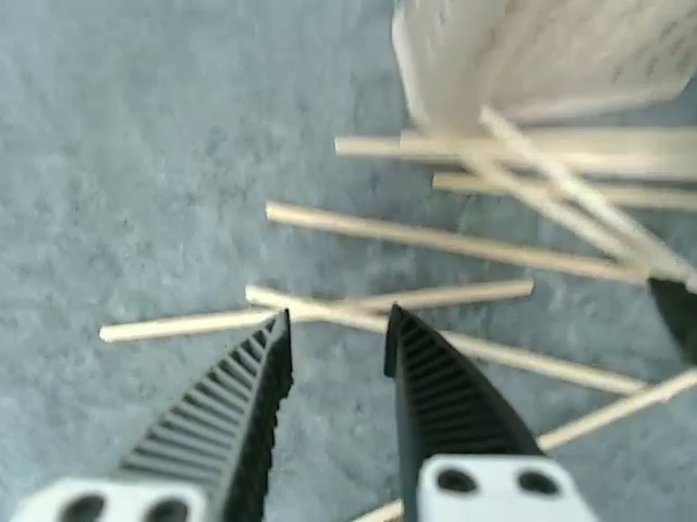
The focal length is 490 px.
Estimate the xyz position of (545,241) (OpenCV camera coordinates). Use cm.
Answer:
(9.0, -1.0, 22.7)

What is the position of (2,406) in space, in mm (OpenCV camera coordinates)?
(-159, 65, 226)

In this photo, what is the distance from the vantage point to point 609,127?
0.23m

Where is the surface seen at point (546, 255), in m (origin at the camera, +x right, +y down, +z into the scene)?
(0.091, -0.004, 0.226)

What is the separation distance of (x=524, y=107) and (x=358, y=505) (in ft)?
0.64

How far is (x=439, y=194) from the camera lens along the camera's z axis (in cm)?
23.1

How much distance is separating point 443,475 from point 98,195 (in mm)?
221

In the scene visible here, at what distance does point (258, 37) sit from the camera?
24.8cm

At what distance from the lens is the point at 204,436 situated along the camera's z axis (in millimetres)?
88

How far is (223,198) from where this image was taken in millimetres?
236

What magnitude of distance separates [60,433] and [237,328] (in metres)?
0.09

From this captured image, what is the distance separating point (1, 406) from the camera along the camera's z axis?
22.6 cm

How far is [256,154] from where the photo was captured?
23.8 centimetres

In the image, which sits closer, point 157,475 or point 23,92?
point 157,475

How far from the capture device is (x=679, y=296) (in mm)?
182

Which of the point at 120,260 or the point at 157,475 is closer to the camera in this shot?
the point at 157,475

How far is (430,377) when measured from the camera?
0.10 meters

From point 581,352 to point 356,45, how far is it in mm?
180

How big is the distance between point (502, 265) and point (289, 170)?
0.11 metres

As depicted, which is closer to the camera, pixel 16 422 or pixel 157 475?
pixel 157 475

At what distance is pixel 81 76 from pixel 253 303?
146mm
